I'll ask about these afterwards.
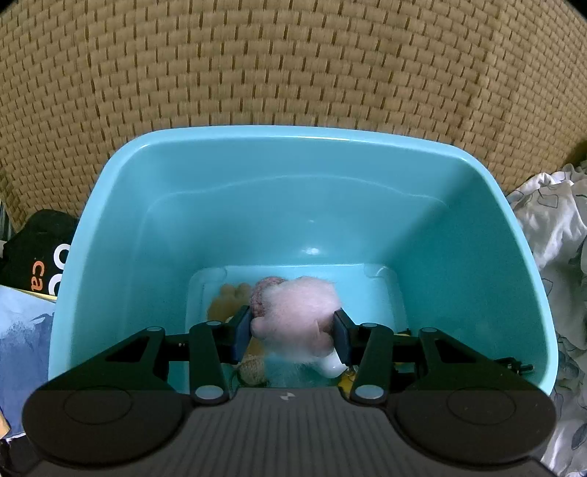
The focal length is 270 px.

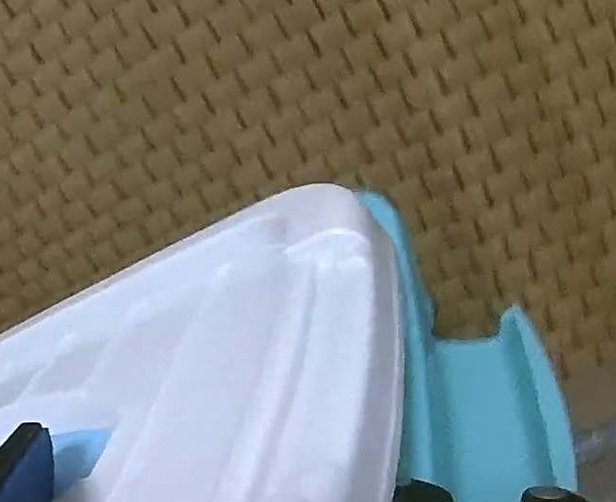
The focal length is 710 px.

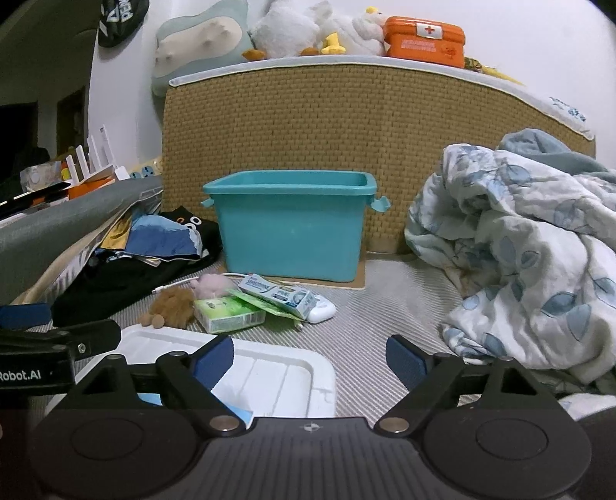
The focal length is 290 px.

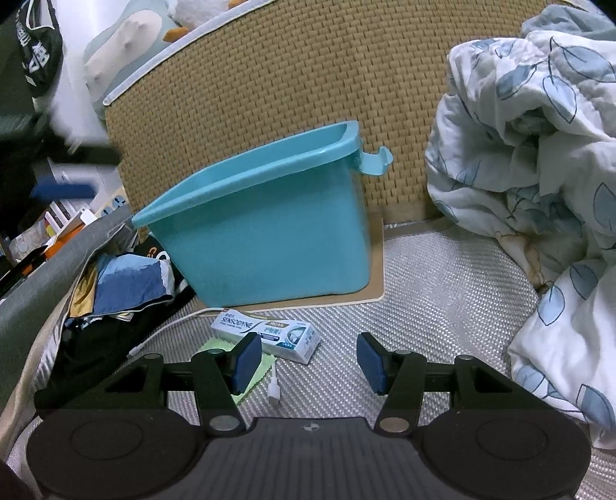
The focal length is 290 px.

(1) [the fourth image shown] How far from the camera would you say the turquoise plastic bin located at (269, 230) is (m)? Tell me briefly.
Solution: Roughly 0.264 meters from the viewpoint.
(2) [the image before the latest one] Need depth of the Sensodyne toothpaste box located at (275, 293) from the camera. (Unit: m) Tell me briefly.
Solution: 0.359 meters, roughly.
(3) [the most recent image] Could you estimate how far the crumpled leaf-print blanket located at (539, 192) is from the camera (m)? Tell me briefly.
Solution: The crumpled leaf-print blanket located at (539, 192) sits about 0.173 meters away.
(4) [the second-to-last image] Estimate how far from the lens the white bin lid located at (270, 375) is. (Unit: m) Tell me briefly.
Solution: That's 0.254 meters.
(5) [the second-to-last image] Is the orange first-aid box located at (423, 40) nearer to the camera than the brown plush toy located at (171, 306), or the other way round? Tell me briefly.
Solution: The brown plush toy, by the look of it.
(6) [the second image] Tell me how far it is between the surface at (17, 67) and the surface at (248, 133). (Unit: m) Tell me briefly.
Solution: approx 0.109 meters
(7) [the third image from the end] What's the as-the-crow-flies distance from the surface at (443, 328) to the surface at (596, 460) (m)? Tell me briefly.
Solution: Around 0.092 meters, point to point.
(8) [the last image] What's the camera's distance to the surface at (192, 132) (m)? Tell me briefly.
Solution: That's 0.443 meters.
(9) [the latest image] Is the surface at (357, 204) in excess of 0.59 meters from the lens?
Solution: no
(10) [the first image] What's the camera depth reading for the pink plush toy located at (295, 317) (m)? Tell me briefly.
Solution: Estimated at 0.129 meters.
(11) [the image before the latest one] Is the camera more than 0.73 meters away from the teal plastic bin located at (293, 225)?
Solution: no
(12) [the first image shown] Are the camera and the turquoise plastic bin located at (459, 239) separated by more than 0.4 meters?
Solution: no
